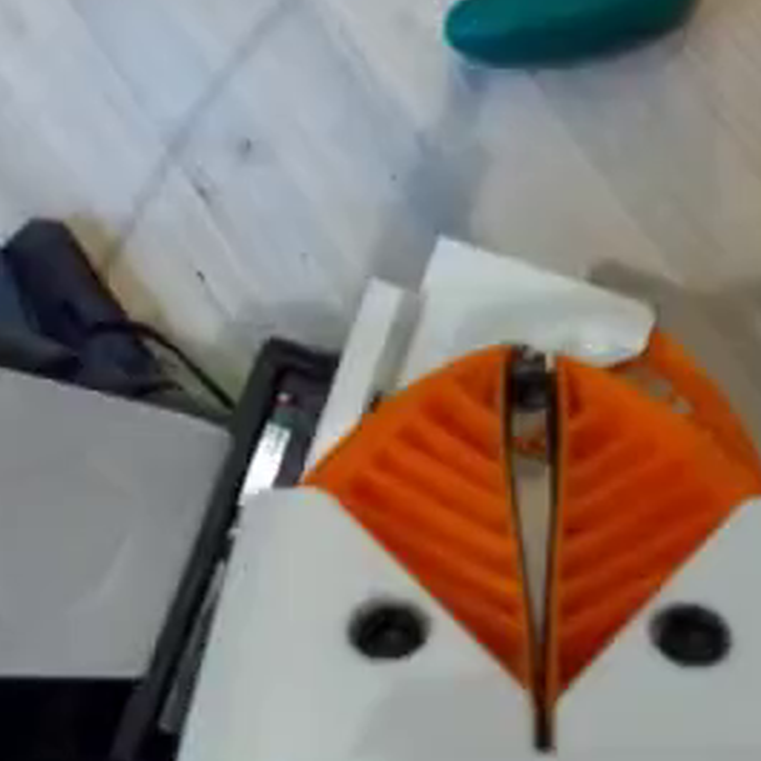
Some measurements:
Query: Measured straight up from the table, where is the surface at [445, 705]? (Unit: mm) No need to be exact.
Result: ~304 millimeters
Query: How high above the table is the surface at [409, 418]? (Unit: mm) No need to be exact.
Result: ~266 millimeters
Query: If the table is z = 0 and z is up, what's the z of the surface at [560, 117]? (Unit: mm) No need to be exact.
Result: ~0 millimeters
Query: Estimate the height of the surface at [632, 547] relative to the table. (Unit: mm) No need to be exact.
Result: ~277 millimeters
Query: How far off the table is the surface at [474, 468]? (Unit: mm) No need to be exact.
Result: ~271 millimeters
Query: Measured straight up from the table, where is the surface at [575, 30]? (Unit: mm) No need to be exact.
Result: ~25 millimeters
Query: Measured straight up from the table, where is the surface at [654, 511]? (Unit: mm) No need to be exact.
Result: ~273 millimeters
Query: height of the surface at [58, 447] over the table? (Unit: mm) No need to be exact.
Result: ~209 millimeters
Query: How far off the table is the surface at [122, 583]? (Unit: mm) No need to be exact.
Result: ~197 millimeters
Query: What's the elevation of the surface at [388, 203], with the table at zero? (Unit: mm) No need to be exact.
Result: ~0 millimeters
